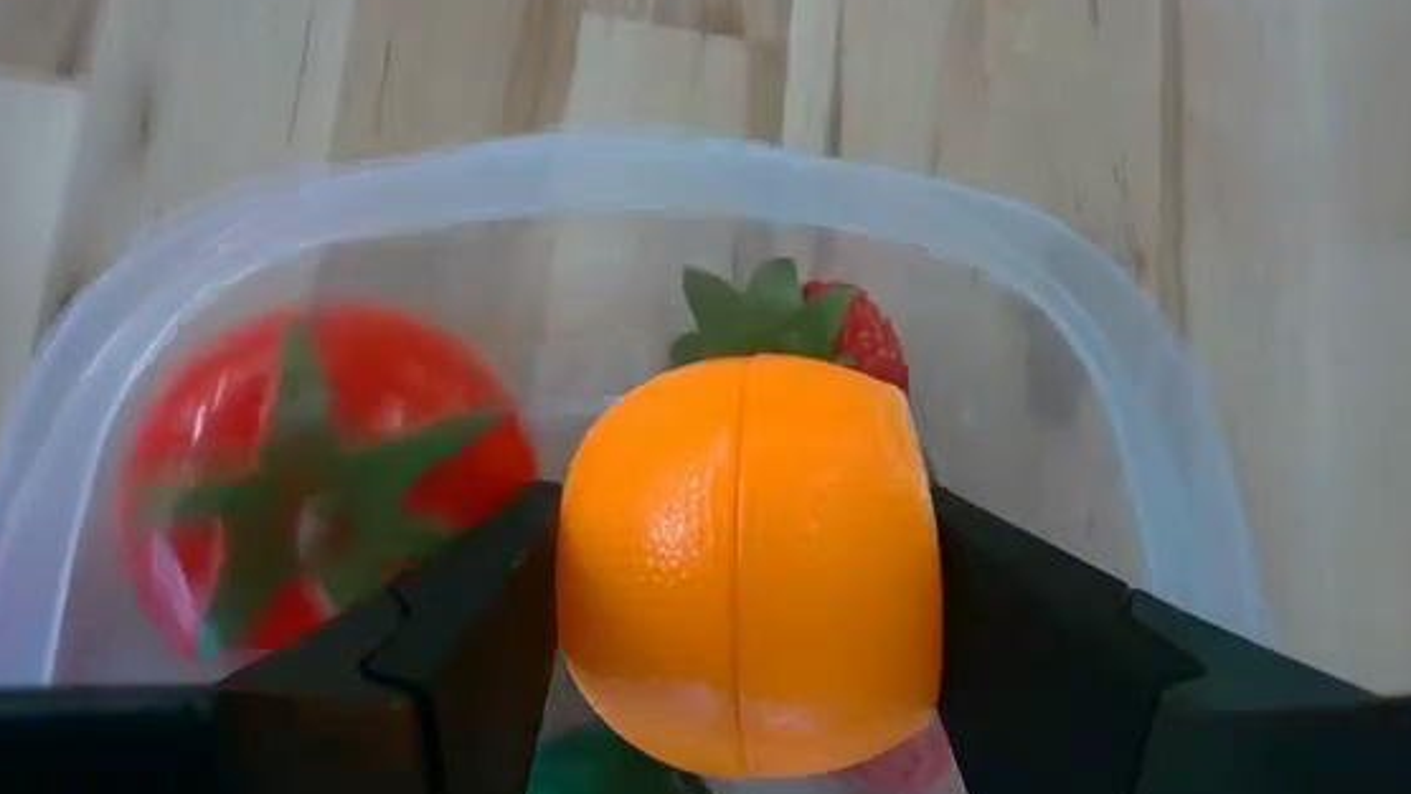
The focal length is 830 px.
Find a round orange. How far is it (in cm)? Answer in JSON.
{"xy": [747, 564], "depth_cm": 8.7}
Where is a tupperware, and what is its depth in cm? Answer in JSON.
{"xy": [617, 173], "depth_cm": 16.7}
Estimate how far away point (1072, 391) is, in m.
0.177
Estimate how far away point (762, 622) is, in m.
0.087
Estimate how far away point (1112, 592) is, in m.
0.075
